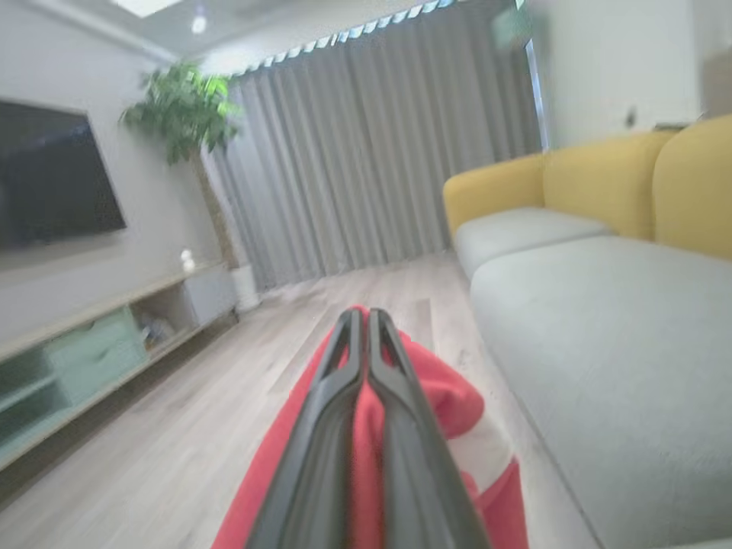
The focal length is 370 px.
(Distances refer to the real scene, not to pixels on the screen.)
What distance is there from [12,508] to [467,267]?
2134 mm

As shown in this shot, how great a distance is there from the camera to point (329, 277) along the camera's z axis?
3663 mm

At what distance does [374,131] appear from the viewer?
11.271 feet

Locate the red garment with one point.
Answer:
(438, 396)

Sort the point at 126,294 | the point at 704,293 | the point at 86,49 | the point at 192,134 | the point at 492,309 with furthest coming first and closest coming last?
the point at 192,134 → the point at 86,49 → the point at 126,294 → the point at 492,309 → the point at 704,293

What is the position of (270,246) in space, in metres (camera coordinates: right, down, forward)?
(-0.962, -0.279, 3.769)

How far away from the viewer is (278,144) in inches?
140.15

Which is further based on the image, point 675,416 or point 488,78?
point 488,78

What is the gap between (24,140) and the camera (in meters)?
1.78

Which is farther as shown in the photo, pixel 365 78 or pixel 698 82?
pixel 365 78

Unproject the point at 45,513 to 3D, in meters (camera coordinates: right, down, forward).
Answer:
(-1.045, 0.778, 1.119)

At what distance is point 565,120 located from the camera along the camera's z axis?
2724mm

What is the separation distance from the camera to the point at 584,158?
1834mm

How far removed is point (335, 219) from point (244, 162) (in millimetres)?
1034

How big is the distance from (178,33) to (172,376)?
280.2 centimetres

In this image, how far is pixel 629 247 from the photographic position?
1121 mm

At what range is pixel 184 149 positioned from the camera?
115.96 inches

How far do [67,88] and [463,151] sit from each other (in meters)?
2.91
